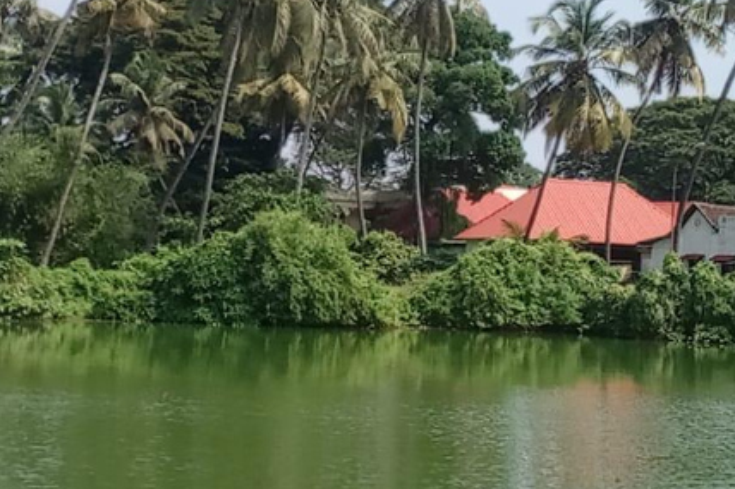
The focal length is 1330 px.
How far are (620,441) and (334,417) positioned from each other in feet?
9.44

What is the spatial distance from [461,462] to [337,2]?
16931 millimetres

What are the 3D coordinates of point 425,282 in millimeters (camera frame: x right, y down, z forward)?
(1177, 770, 27385)

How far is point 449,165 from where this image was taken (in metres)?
33.3

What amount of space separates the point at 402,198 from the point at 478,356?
43.6ft

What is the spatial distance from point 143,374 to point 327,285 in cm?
901

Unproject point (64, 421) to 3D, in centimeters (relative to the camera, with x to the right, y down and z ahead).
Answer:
(-285, 166, 1248)

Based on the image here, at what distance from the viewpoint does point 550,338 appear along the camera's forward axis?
2627 cm

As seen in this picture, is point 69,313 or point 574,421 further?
point 69,313

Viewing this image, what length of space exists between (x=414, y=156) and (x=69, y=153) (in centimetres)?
846

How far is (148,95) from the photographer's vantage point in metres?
29.8

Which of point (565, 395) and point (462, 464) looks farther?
point (565, 395)

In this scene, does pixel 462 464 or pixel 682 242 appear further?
pixel 682 242

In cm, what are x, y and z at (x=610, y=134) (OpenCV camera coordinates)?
(529, -240, 2905)

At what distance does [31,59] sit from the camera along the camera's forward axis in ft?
107

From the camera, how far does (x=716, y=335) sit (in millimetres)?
25518

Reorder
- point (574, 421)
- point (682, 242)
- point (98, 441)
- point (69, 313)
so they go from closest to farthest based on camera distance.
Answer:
point (98, 441) → point (574, 421) → point (69, 313) → point (682, 242)

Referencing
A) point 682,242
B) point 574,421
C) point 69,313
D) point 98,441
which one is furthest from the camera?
point 682,242

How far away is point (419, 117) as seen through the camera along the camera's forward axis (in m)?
30.8

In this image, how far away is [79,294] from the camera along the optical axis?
25.1 metres

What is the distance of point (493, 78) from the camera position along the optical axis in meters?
32.7

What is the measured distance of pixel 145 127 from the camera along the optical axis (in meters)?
29.4

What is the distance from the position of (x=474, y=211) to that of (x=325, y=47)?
10716 millimetres
